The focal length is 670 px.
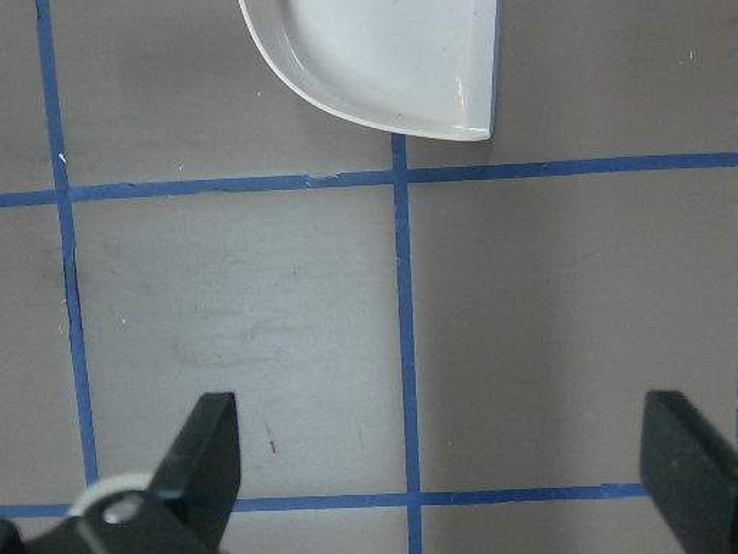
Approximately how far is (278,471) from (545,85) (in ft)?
1.097

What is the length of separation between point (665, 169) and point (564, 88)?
0.089 m

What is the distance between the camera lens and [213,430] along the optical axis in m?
0.124

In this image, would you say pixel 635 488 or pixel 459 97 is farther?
pixel 635 488

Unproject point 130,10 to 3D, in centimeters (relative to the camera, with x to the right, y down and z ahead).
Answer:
(-16.2, -18.1, 45.4)

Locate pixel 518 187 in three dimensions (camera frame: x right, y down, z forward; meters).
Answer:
(0.103, -0.061, 0.459)

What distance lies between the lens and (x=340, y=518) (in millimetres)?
507

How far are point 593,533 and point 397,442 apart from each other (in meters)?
0.159

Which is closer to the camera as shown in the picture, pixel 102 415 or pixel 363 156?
pixel 363 156

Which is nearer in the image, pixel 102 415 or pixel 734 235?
pixel 734 235

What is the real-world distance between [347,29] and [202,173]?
0.140 metres

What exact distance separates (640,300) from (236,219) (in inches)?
11.37

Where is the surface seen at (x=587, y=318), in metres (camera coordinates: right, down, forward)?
(0.154, 0.029, 0.471)

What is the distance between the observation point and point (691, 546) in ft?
0.385

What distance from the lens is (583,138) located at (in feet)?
1.478

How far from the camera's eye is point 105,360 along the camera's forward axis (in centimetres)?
49.8

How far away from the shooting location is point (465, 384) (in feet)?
1.589

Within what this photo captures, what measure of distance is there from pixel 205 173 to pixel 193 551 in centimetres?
40.7

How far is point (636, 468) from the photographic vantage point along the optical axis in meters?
0.487

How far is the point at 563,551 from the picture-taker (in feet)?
1.646

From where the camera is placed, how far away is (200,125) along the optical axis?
1.524 ft
